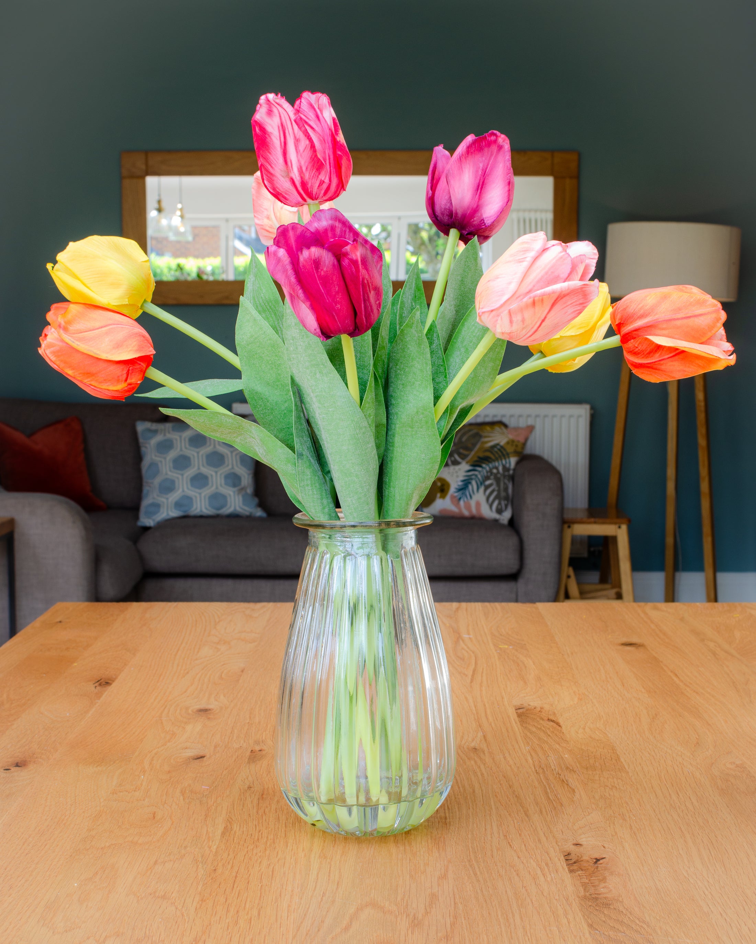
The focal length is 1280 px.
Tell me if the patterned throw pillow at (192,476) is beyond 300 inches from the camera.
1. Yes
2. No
2. No
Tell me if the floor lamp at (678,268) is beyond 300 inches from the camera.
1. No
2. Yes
1. No
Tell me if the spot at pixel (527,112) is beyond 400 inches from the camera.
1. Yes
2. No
2. No
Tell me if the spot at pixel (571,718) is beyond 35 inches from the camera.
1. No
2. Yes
2. Yes
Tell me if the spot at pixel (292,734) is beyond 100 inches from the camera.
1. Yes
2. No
2. No
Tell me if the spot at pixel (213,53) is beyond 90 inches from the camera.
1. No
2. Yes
2. Yes
